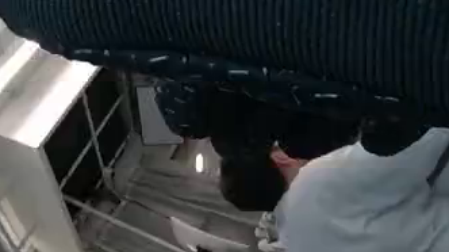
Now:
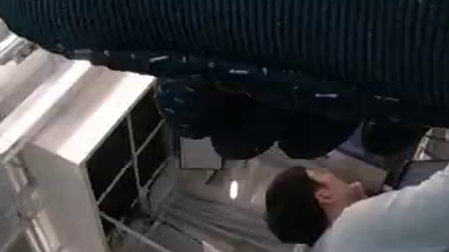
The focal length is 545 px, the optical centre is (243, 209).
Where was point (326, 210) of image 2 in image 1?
[283, 172]
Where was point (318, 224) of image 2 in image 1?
[277, 187]
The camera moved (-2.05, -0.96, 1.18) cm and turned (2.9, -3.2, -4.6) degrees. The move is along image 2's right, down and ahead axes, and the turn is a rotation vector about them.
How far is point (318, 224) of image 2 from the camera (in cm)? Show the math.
Same point in image 1: (277, 187)
Lens distortion: small
Corrected for the turn = (277, 187) rotated by (-2.9, 3.2, 4.6) degrees = (308, 219)
Parallax in x = 308 - 318 = -10 px
Pixels from centre = 308 - 243 = 65 px
Depth = (focal length × move right - pixels from centre × move ahead) / parallax = (545 × (-2.05) - 65 × 1.18) / (-10) = (-1117.25 - 76.7) / (-10) = -1193.95 / (-10) = 119.4 cm
